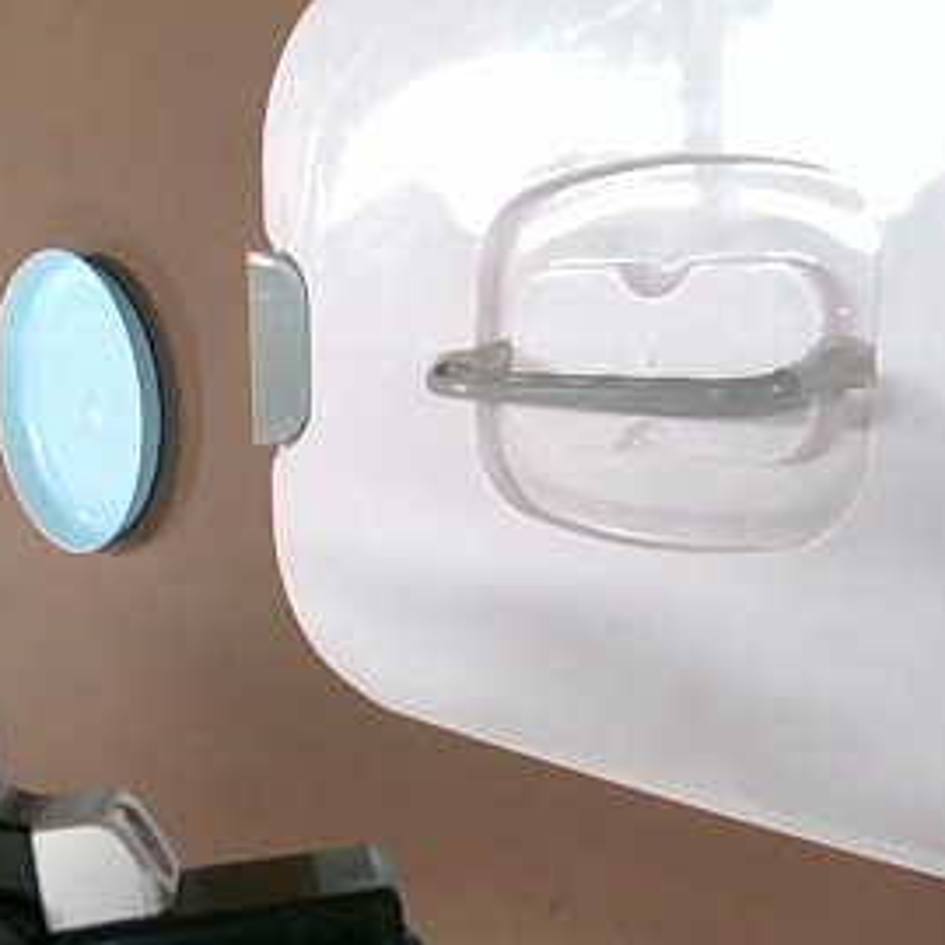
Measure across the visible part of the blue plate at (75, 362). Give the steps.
Physical span ≈ 18.5 cm
Edges: (65, 252), (88, 552)
Span in pixels = sqrt((88 - 65)^2 + (552 - 252)^2) = 301 px
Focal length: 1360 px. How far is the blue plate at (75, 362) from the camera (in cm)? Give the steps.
Depth = focal length * physical span / span in pixels = 1360 * 18.5 / 301 = 83.6 cm
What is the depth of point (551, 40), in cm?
35.6
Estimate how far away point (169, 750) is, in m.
0.866
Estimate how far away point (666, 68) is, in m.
0.333
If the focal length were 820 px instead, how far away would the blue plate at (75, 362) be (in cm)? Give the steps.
Depth = focal length * physical span / span in pixels = 820 * 18.5 / 301 = 50.4 cm
